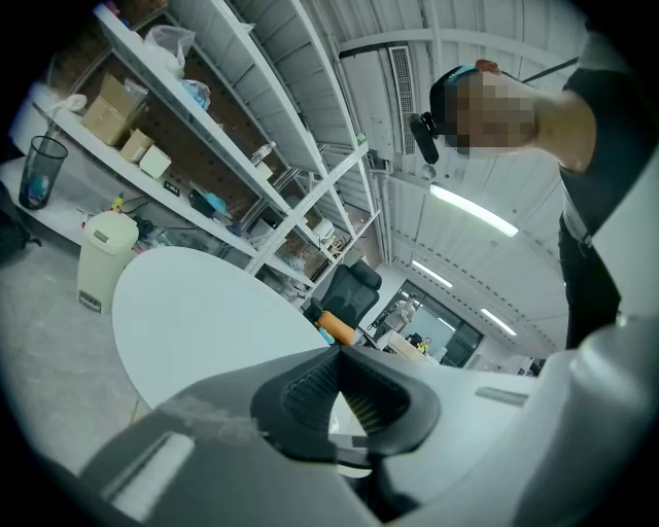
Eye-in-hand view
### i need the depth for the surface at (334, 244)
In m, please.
1.973

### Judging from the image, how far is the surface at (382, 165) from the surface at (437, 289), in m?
4.307

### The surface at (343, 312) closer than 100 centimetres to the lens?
No

